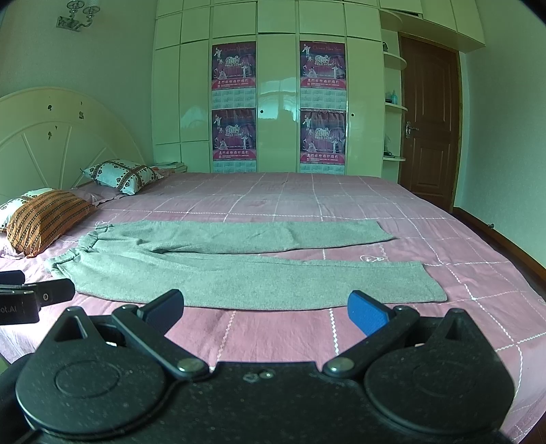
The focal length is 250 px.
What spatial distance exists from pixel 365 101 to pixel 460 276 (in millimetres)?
1835

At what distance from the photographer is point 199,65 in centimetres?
175.7

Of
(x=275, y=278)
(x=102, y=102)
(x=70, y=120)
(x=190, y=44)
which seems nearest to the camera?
(x=275, y=278)

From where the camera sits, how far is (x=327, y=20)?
1513 mm

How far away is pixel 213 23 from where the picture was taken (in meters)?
1.585

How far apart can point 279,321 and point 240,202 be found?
2.080 ft

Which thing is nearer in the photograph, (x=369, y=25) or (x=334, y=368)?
(x=334, y=368)

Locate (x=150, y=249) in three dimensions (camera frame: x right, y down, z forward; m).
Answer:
(-0.287, 0.037, 0.561)

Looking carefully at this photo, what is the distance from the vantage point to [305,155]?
201.6 centimetres

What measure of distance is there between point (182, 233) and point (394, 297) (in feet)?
1.800

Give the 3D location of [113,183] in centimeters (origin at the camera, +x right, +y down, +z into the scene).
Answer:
(-77.2, -24.9, 106.7)

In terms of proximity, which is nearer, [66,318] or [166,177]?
[66,318]

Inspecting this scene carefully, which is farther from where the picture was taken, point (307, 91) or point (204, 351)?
point (307, 91)

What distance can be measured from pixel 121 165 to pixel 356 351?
1.386m

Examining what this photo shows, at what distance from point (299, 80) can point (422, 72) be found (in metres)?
1.464

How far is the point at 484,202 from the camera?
1953mm

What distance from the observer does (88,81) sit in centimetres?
108.3

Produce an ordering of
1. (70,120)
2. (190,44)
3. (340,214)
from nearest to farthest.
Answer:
(340,214) → (70,120) → (190,44)

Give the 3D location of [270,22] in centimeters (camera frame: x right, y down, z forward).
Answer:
(0.1, -174.1, 156.4)

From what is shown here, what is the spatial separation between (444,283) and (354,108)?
6.001ft

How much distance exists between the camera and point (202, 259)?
542mm

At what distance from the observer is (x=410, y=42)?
1.814 meters

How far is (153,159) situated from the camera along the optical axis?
2085 mm
